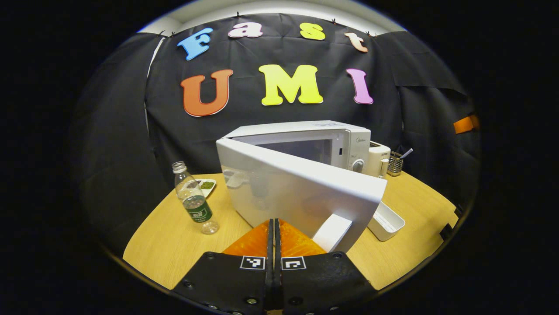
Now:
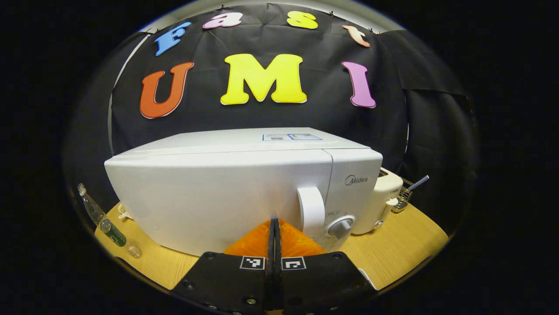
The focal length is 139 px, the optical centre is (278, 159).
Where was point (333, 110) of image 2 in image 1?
[342, 107]
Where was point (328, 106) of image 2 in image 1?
[338, 105]
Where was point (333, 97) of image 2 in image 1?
[342, 97]
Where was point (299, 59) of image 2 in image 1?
[315, 69]
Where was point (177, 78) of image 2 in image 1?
[220, 82]
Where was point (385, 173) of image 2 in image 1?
[378, 145]
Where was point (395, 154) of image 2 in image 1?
[393, 139]
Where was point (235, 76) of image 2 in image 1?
[270, 83]
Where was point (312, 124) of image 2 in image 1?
[330, 118]
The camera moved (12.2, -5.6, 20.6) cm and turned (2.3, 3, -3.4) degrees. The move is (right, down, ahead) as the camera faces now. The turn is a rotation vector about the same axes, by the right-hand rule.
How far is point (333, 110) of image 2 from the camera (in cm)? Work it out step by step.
Same point in image 1: (342, 107)
Lens distortion: too large to triangulate
Depth by eye ≈ 53.0 cm
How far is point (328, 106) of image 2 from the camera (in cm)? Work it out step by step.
Same point in image 1: (338, 105)
Lens distortion: too large to triangulate
Depth by eye ≈ 52.5 cm
